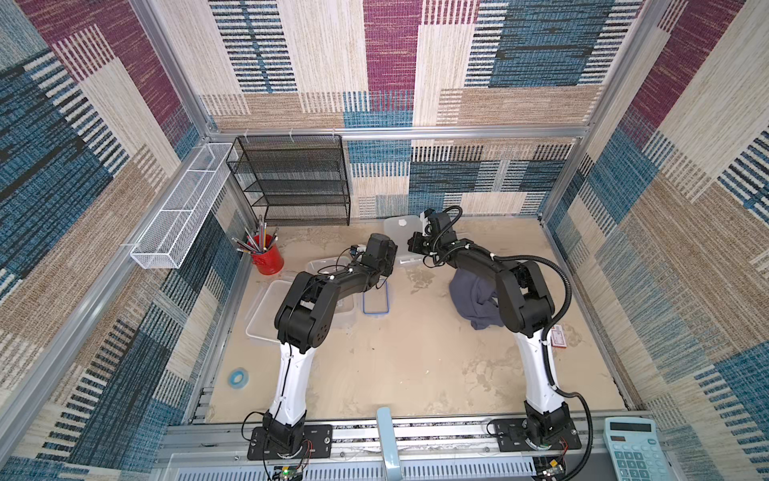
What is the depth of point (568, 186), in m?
1.111
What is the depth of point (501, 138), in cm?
100.3
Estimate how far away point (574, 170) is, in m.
1.066
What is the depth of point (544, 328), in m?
0.619
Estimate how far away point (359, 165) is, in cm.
107.5
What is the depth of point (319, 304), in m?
0.578
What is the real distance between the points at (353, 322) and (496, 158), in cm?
74.0
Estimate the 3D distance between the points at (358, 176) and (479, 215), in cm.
52.8
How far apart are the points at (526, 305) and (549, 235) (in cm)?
75.7
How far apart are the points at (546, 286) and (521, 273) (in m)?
0.054
